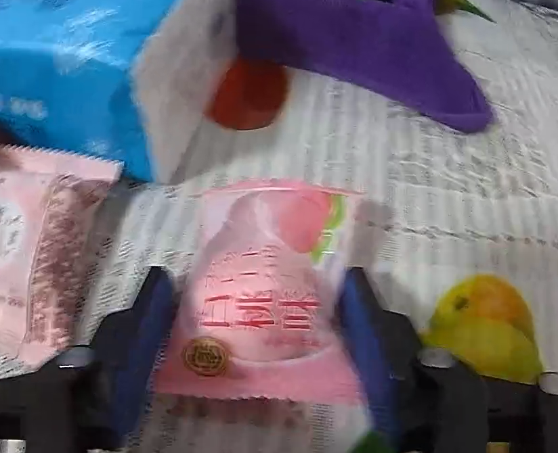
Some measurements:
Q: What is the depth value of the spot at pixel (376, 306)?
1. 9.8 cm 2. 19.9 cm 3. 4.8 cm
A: 1
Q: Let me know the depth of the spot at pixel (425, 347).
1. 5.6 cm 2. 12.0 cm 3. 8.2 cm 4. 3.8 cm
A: 3
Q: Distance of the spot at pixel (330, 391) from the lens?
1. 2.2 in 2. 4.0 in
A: 2
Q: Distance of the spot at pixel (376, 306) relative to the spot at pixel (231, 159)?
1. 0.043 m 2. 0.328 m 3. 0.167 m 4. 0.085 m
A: 4
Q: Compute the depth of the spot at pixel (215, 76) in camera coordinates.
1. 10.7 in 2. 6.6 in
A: 2
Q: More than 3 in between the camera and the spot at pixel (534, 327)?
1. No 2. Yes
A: 2
